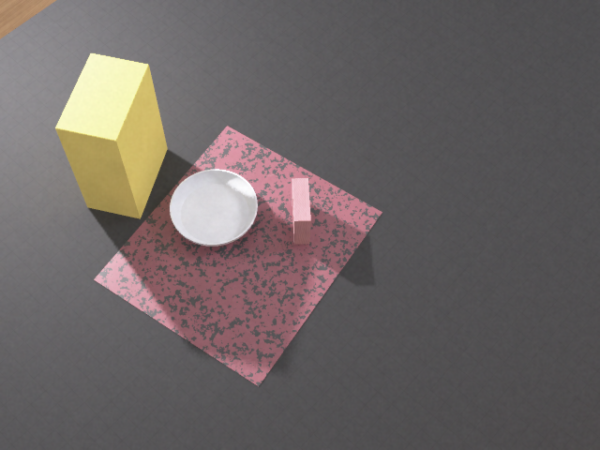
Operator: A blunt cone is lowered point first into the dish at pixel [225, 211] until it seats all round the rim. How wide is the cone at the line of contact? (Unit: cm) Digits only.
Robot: 11.9
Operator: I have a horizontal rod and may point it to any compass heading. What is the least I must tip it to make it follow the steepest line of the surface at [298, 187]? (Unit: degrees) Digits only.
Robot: 0
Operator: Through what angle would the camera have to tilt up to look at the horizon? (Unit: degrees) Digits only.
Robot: 60
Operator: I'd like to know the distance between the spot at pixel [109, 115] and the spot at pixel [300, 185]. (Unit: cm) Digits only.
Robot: 27.1
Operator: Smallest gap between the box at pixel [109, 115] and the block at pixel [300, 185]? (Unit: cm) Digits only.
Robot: 20.3
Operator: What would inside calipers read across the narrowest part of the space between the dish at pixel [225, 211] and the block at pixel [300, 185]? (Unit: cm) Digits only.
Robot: 4.9
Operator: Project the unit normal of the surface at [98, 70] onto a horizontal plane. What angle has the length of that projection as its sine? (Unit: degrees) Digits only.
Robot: 0
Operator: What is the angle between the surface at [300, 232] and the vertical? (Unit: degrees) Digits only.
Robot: 0
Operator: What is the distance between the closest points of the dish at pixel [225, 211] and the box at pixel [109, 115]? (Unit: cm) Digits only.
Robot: 4.0
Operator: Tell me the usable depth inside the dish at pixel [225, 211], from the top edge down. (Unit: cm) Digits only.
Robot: 1.8
